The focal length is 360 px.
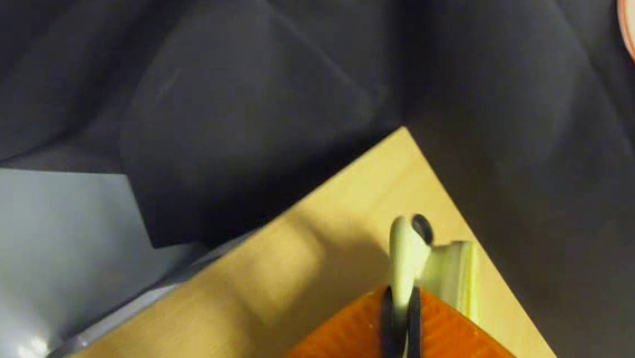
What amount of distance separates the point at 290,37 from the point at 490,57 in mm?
368

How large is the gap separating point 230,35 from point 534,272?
82.4 cm

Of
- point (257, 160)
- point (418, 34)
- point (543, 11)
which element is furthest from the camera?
point (257, 160)

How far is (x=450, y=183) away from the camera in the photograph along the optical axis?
0.61 metres

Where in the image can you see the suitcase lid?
(411, 253)

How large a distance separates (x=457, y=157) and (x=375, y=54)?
24.5cm

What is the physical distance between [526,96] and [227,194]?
2.363 feet

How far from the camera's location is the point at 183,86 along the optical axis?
722 mm

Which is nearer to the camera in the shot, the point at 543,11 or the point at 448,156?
the point at 543,11

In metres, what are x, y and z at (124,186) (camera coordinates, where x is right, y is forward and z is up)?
(-0.625, 1.027, -0.047)

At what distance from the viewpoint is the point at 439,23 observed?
463mm

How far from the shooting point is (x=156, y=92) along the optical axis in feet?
2.42

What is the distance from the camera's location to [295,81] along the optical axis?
67.5cm

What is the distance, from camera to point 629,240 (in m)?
0.45

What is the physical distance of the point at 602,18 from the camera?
31.6 cm

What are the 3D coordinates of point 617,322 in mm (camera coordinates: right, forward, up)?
(642, 540, -416)

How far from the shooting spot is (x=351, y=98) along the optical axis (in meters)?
0.63

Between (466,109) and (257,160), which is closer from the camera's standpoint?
(466,109)
